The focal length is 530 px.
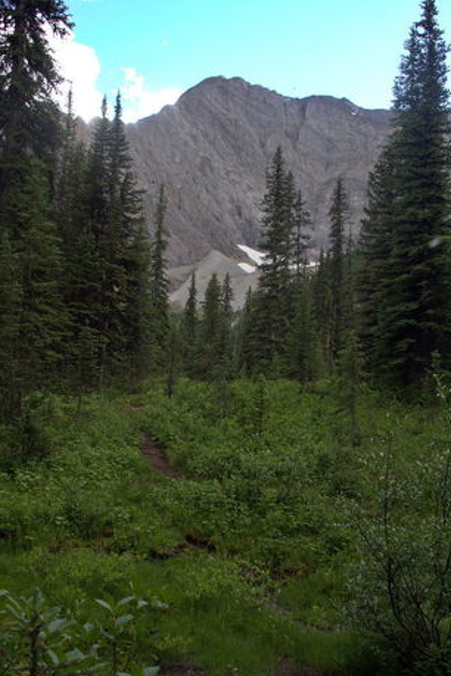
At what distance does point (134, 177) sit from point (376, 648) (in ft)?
128

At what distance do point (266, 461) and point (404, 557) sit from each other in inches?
338

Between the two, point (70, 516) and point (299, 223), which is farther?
point (299, 223)

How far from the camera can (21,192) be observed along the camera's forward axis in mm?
24529

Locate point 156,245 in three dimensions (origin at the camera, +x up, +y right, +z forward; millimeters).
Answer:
(9098, -6775, 52929)

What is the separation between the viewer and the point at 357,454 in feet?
51.1

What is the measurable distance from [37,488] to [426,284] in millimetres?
19107

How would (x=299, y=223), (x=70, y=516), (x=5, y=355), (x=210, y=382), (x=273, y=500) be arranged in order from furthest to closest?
(x=299, y=223) → (x=210, y=382) → (x=5, y=355) → (x=273, y=500) → (x=70, y=516)

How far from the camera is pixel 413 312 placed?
25.2 meters

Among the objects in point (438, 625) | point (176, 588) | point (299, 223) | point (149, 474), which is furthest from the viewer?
point (299, 223)

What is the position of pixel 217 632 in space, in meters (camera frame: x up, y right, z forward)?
(-4.34, -0.12, 7.59)

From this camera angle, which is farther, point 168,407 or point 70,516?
point 168,407

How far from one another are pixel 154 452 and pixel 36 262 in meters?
8.62

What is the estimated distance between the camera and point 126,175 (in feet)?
123

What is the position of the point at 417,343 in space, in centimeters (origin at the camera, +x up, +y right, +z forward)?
(-30, 906, 2519)

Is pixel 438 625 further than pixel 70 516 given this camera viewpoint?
No

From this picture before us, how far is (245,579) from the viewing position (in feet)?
30.4

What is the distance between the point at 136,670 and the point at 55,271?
2392 centimetres

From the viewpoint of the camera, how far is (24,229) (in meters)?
23.4

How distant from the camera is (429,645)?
572 centimetres

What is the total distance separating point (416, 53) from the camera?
28.1 m

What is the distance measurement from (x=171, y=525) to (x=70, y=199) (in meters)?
29.7

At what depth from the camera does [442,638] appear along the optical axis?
5.92m
